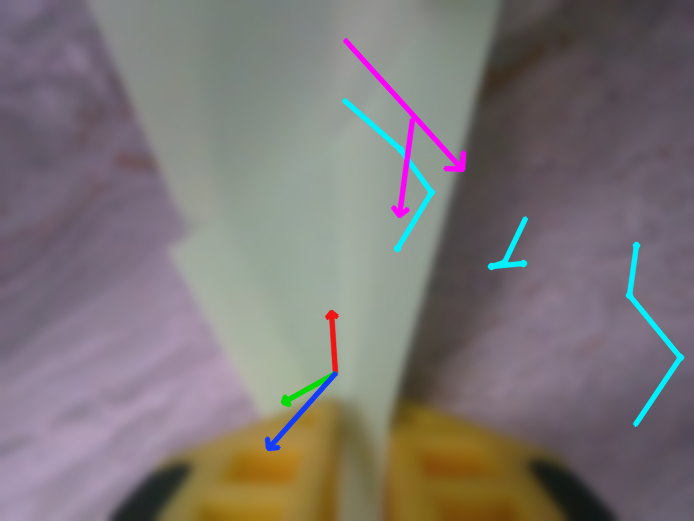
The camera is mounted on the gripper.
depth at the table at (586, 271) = 0.09 meters.
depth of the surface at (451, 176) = 0.09 meters.
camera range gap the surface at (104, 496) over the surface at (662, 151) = 0.02 meters.
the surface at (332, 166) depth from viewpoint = 0.10 meters.
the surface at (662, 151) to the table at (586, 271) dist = 0.03 meters.
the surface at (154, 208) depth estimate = 0.10 meters.
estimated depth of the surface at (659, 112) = 0.09 meters.
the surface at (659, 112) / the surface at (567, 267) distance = 0.04 meters.
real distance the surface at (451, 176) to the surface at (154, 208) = 0.07 meters.
